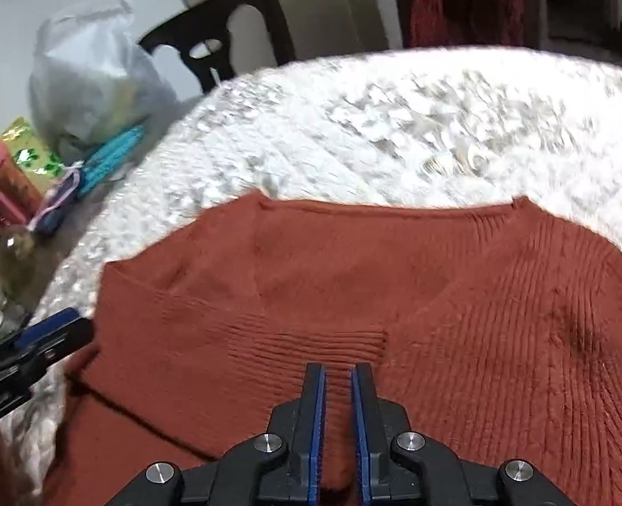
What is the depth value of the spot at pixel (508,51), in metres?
Somewhere near 0.336 metres.
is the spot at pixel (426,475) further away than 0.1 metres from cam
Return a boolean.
False
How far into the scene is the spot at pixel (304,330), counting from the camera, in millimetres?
169 millimetres.
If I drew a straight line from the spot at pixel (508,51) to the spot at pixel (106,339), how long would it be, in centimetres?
Best guess: 51.6 centimetres.
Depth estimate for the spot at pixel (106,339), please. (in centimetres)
Close to 21.1 centimetres.
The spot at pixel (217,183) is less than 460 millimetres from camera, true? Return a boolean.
True
